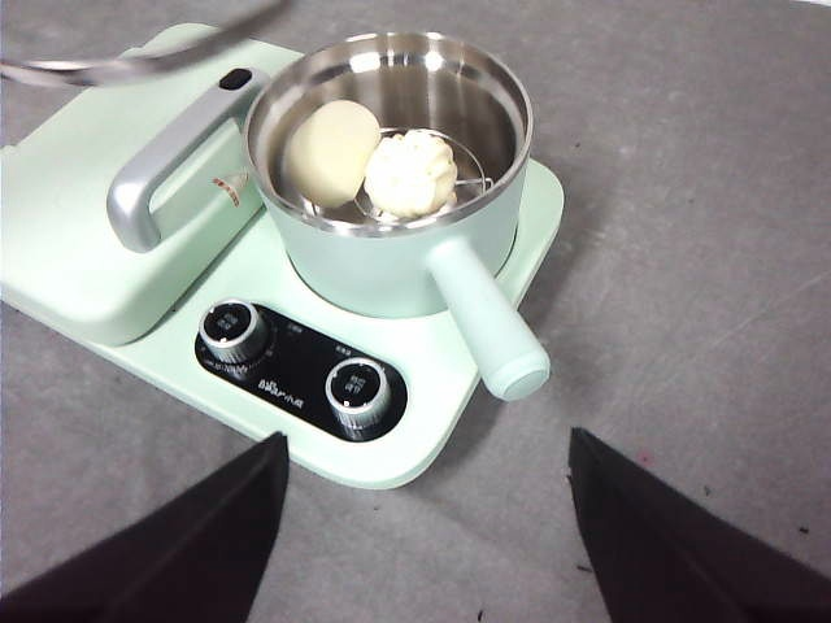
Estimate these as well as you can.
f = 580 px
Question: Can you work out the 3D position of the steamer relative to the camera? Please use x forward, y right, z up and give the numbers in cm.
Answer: [29.5, -1.7, 2.8]

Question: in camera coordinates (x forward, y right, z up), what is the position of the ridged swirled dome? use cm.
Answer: [33.2, -0.8, 7.7]

